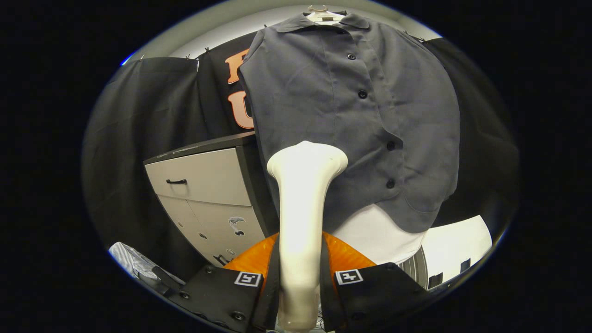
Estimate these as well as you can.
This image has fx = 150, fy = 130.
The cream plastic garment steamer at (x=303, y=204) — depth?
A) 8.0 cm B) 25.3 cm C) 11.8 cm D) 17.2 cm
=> C
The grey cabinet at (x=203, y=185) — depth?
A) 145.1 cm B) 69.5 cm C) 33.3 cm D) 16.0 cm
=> C
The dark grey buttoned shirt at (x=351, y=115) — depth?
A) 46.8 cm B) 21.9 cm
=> B
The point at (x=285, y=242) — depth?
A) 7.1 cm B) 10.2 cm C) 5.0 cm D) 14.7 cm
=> B
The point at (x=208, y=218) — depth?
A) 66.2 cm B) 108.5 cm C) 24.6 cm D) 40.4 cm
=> D
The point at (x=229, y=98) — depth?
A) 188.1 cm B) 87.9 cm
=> B
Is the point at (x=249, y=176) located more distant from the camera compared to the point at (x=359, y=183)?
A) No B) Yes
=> B
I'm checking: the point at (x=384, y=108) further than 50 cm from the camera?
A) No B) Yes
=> A
